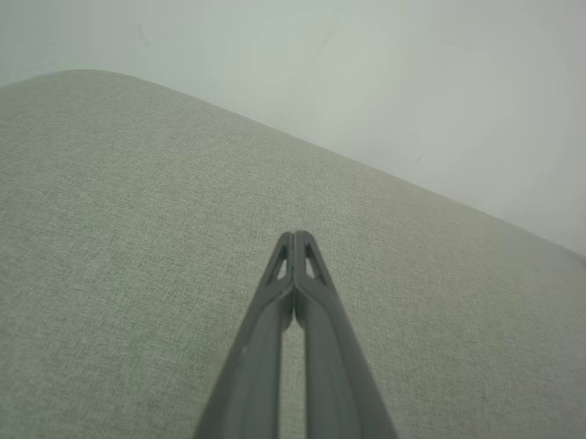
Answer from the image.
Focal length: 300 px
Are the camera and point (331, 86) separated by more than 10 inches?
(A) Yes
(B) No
(A) Yes
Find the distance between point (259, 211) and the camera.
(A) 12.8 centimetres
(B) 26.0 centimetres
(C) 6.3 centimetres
(B) 26.0 centimetres
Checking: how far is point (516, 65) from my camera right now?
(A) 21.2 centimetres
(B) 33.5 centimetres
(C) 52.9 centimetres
(C) 52.9 centimetres
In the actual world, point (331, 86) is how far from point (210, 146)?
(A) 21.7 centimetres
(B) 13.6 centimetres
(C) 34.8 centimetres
(C) 34.8 centimetres
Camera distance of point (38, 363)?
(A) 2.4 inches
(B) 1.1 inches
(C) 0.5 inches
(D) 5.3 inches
(D) 5.3 inches
